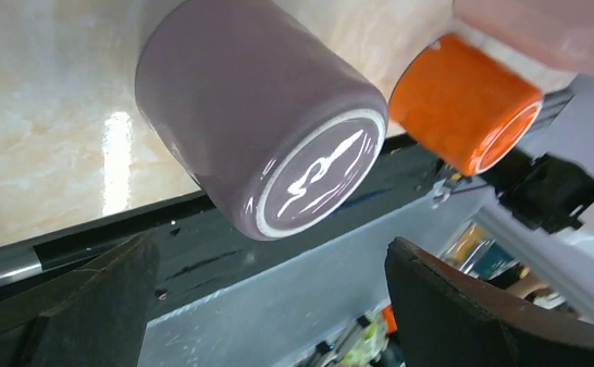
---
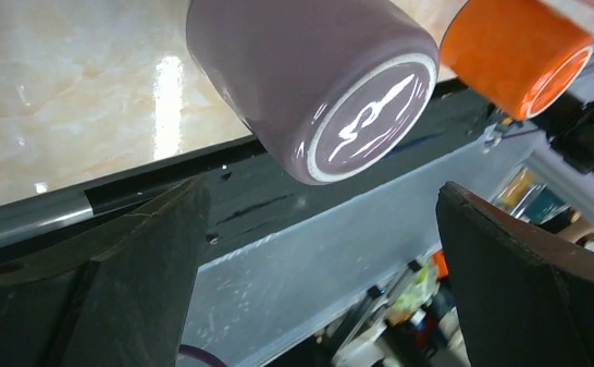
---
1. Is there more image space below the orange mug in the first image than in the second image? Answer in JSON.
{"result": "no"}
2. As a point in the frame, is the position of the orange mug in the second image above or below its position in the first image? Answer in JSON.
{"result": "above"}
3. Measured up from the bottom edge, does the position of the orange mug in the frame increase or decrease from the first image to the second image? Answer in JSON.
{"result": "increase"}
